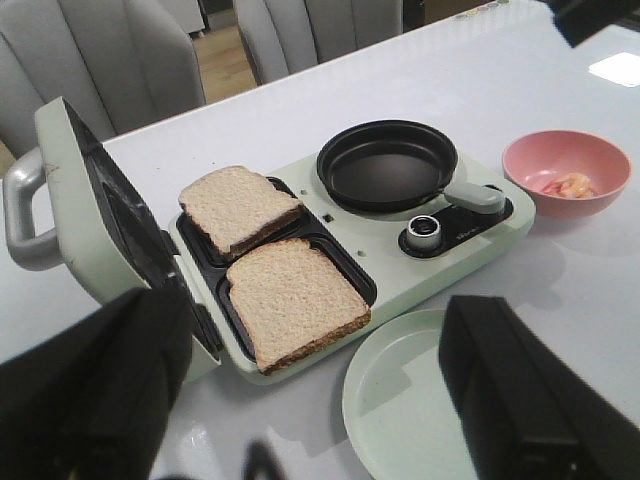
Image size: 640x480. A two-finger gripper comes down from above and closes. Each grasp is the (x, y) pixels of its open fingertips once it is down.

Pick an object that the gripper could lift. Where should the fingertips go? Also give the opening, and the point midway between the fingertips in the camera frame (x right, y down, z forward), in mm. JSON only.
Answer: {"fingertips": [[405, 216], [439, 266]], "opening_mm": 79, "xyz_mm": [102, 22, 497]}

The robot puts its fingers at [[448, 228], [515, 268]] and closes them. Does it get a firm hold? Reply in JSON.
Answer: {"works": false, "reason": "misses"}

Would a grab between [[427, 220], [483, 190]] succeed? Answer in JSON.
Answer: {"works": true}

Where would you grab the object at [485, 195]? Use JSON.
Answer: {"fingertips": [[436, 213], [507, 211]]}

